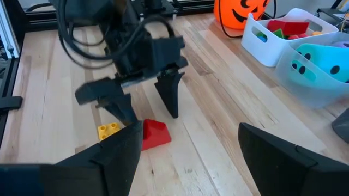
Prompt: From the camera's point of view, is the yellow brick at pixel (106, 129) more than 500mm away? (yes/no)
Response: No.

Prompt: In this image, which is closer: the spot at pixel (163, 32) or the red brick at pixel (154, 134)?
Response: The red brick at pixel (154, 134).

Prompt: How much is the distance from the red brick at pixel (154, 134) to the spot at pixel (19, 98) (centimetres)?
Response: 25.3cm.

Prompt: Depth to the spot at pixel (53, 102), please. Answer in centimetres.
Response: 32.1cm.

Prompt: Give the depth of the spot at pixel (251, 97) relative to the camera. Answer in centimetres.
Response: 37.2cm.

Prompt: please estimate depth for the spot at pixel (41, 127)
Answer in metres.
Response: 0.287m.

